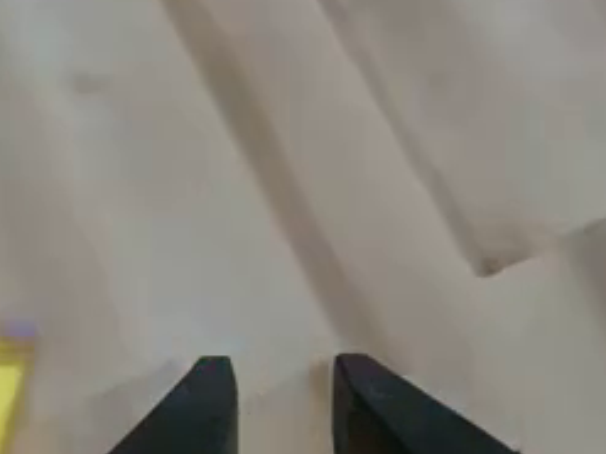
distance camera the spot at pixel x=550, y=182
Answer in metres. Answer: 0.240 metres
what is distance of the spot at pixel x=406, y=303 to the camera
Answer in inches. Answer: 9.0 inches
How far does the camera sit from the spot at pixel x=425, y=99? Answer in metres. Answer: 0.244 metres
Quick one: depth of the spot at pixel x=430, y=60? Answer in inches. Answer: 9.7 inches
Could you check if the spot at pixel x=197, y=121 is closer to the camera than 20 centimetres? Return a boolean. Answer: false
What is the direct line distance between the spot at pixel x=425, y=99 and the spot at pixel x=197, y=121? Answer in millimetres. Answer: 68 millimetres
